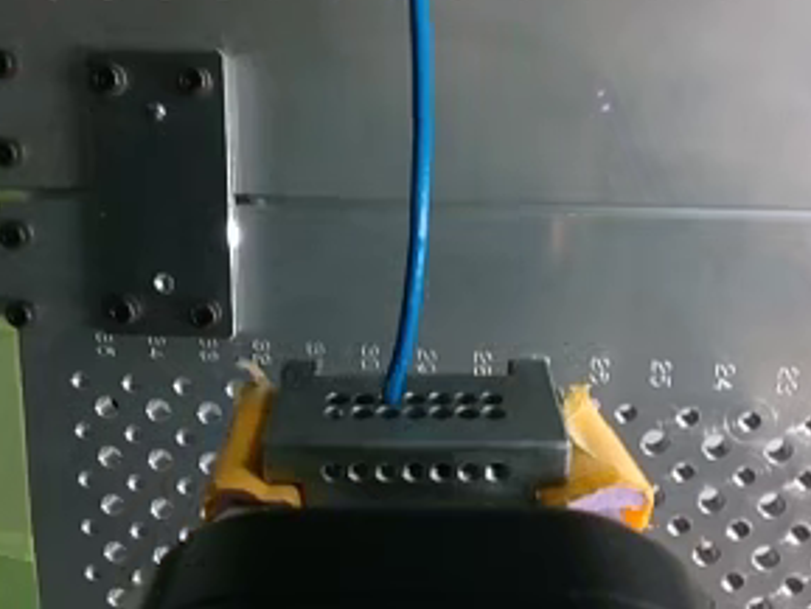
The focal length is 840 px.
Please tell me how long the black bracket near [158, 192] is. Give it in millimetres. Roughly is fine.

98

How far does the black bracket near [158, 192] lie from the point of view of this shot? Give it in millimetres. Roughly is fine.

295

